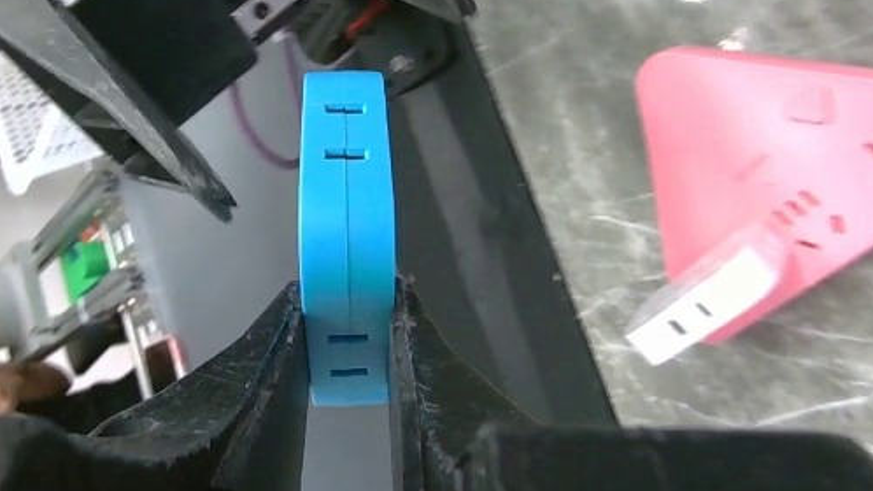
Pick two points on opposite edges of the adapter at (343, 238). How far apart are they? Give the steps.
Real span ≈ 1.6 cm
Endpoints: (298, 238), (395, 238)
Apparent span = 395 - 298 = 97 px
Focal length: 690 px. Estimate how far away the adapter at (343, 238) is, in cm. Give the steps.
Depth = focal length × real span / apparent span = 690 × 1.6 / 97 = 11.4 cm
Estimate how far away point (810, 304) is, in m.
0.311
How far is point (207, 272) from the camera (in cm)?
67.9
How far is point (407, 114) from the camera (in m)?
0.469
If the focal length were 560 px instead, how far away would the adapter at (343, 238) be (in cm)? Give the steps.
Depth = focal length × real span / apparent span = 560 × 1.6 / 97 = 9.2 cm
